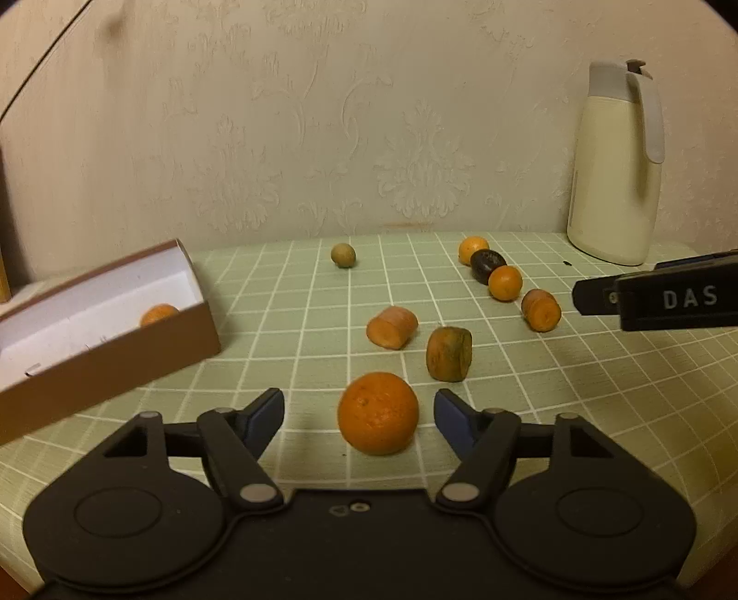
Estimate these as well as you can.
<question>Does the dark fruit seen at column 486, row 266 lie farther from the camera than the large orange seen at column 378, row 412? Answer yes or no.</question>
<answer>Yes.</answer>
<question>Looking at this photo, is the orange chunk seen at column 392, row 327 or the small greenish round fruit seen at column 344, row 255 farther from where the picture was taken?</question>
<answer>The small greenish round fruit.</answer>
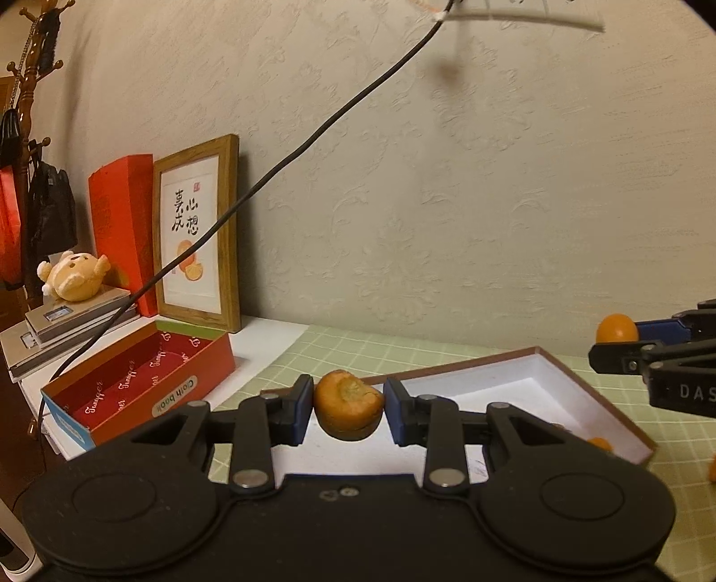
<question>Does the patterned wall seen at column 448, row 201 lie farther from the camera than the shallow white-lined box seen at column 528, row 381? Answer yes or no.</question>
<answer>Yes.</answer>
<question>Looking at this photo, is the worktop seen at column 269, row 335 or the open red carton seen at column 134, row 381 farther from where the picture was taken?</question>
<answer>The worktop.</answer>
